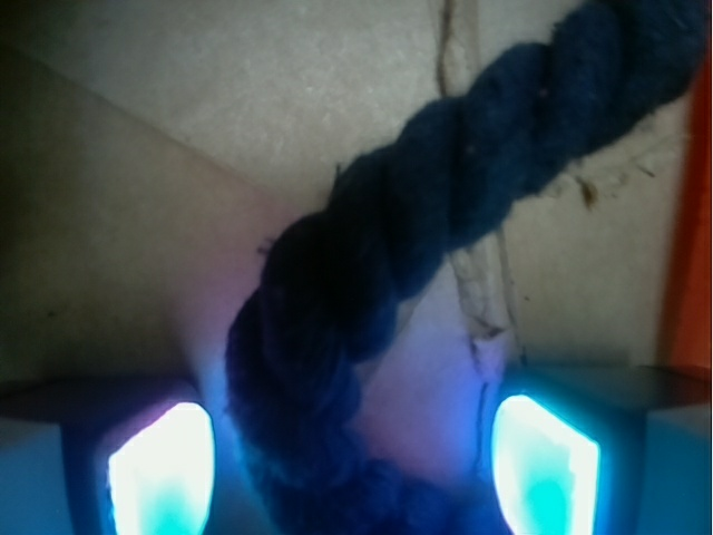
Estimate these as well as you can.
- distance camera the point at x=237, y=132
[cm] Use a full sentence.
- The scene depth at the point at x=237, y=132 is 7.6 centimeters.
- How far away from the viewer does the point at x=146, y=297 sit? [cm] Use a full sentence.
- The estimated depth of the point at x=146, y=297 from the camera is 7.8 centimeters.
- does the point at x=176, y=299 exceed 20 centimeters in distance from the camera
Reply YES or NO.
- NO
